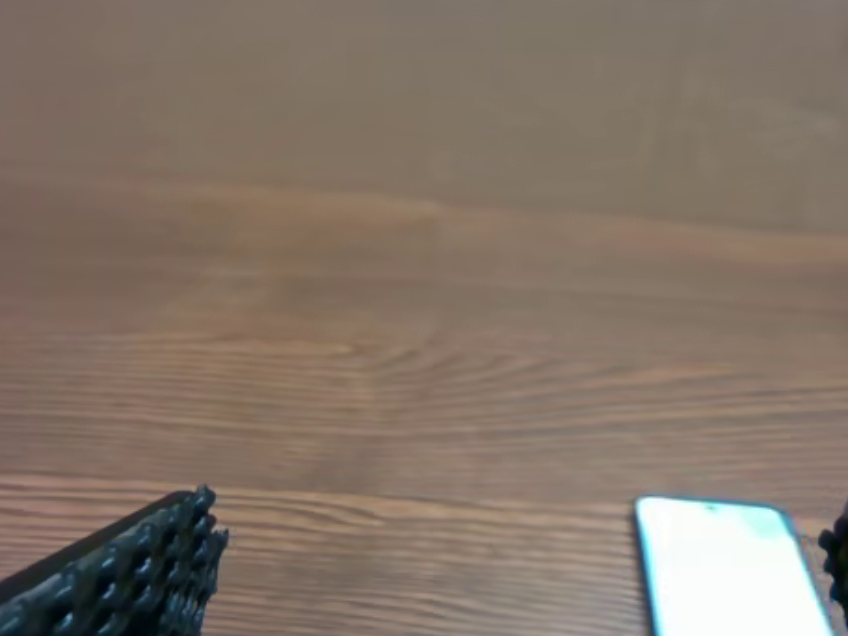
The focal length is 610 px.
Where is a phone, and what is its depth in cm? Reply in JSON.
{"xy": [733, 596], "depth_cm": 26.0}
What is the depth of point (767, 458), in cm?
33.9
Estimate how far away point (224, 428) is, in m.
0.322
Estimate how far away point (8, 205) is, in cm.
51.6
